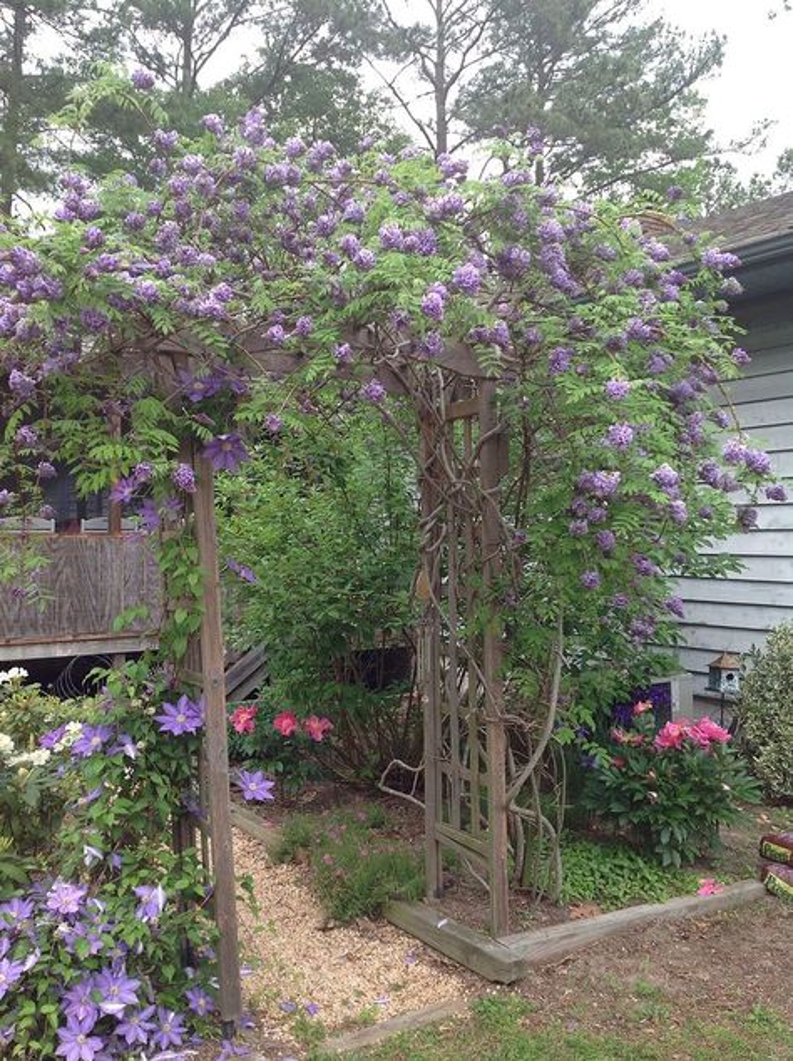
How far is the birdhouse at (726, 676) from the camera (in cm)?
582.8
